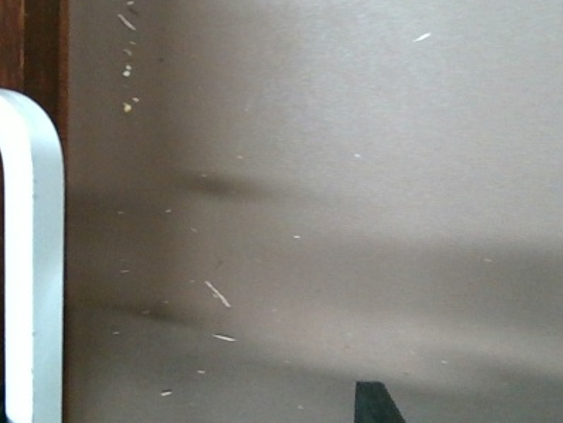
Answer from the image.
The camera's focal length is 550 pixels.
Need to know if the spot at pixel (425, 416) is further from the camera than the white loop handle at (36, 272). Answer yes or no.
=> Yes.
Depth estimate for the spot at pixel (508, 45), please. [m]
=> About 0.224 m.
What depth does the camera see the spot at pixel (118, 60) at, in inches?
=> About 10.5 in.
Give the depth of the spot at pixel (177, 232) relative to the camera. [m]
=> About 0.272 m.
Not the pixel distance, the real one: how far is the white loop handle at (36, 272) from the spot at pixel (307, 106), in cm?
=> About 15.6 cm.
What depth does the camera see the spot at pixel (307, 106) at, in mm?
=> About 247 mm.
